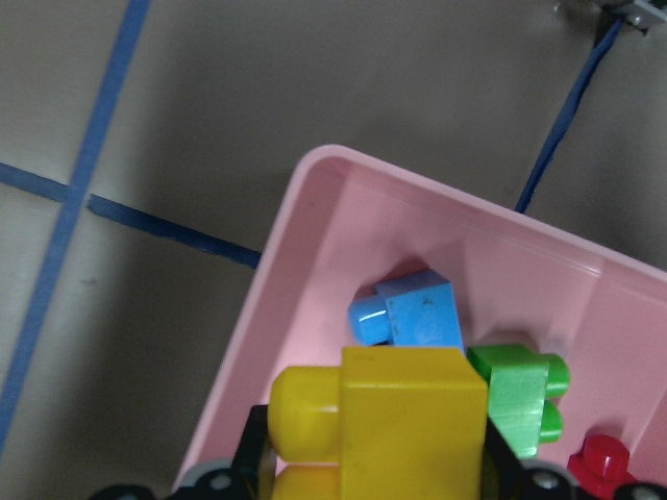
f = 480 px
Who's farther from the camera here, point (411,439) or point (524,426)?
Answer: point (524,426)
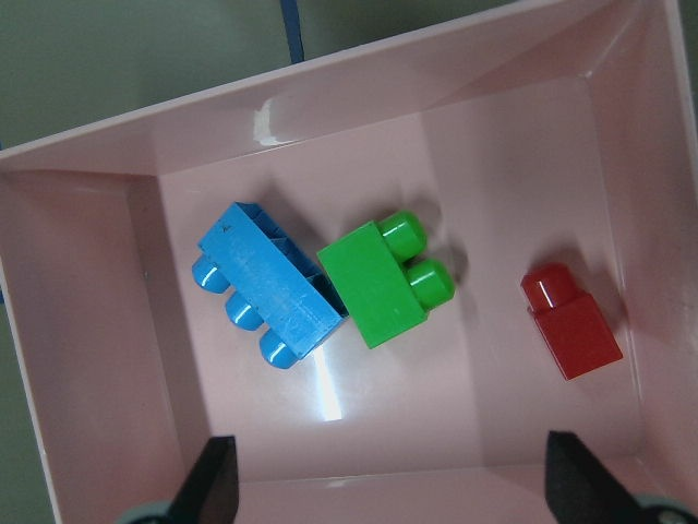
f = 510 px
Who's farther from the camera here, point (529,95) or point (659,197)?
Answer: point (529,95)
